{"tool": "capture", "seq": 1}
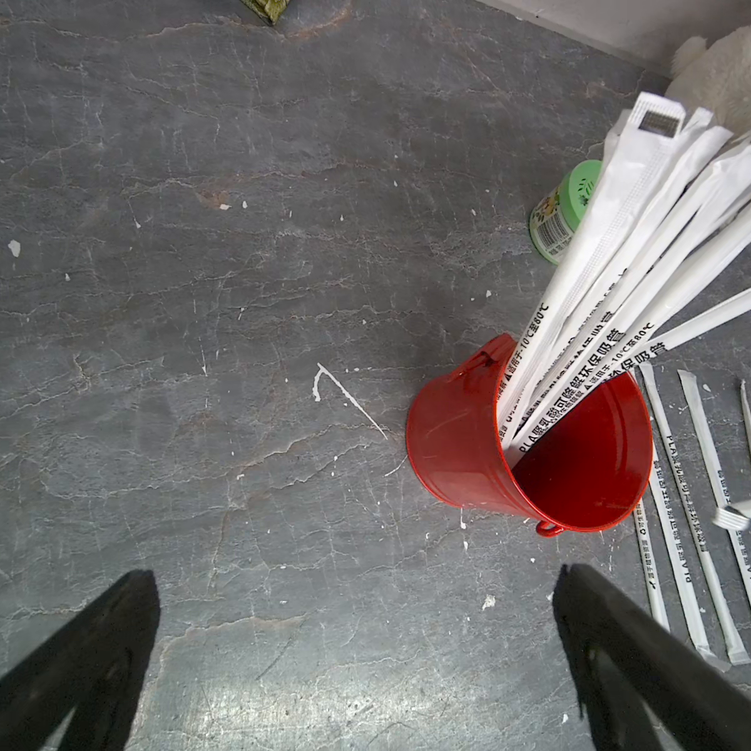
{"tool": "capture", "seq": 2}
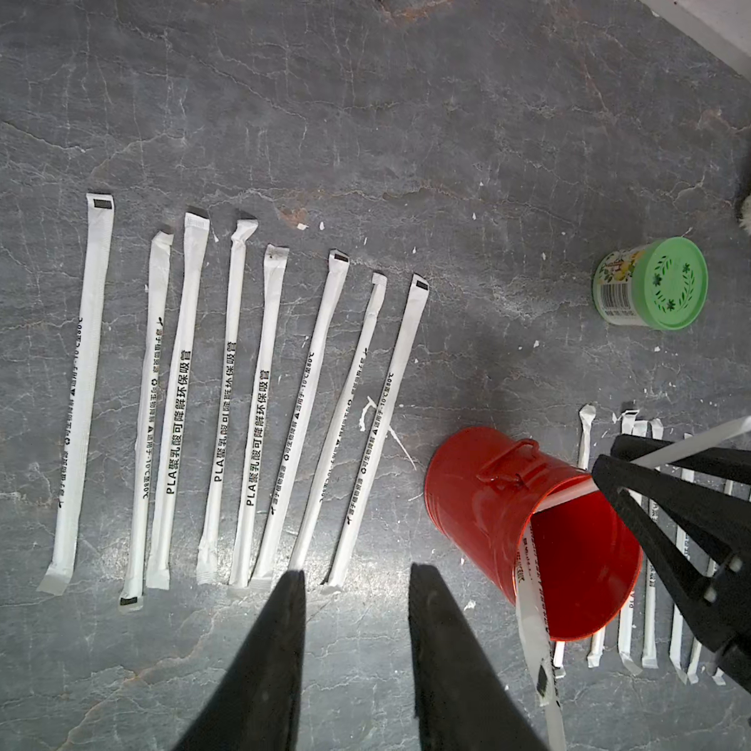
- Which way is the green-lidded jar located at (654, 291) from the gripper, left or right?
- right
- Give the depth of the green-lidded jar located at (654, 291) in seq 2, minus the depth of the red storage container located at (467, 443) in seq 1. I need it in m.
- 0.106 meters
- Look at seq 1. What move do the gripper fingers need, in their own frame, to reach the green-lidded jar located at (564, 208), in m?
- 0.162 meters to the right, 0.037 meters up, 0.282 meters forward
